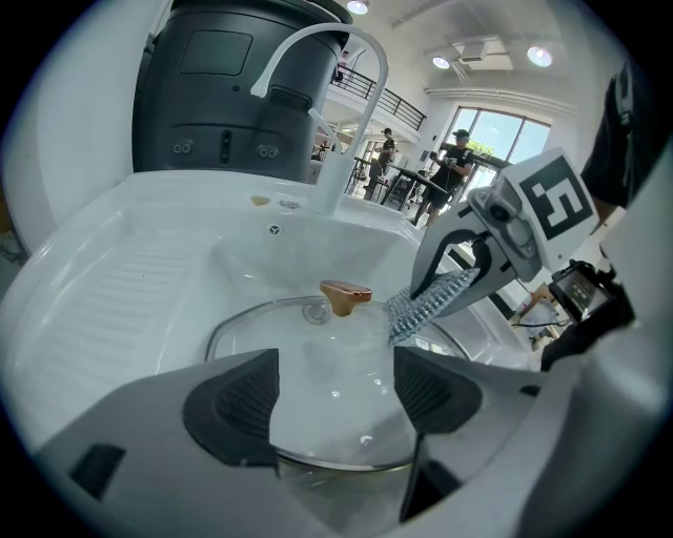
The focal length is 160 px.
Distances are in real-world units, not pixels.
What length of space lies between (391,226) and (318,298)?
263 mm

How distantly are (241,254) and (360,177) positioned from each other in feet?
13.204

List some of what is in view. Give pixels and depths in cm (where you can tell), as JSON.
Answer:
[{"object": "glass", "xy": [314, 368]}, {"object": "white faucet", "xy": [332, 183], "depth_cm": 25.8}, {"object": "cloth", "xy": [427, 306], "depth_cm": 12.2}, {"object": "knob", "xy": [344, 294], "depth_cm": 16.5}]

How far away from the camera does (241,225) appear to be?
0.243 m

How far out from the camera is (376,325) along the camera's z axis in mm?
350

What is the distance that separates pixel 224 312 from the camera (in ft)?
0.690

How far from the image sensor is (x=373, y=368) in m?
0.266

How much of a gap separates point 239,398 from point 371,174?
3344mm

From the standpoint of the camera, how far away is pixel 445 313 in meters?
0.145

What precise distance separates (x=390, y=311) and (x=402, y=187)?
125.91 inches

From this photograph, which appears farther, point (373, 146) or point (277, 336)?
point (373, 146)

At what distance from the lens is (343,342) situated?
0.298 metres

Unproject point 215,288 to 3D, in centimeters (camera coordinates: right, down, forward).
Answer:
(-18.9, 3.0, 20.6)

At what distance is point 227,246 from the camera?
246 mm

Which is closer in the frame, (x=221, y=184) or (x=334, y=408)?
(x=334, y=408)

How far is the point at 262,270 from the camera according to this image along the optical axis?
0.303 m

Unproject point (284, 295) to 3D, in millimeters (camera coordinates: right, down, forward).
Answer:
(-114, 57, 325)
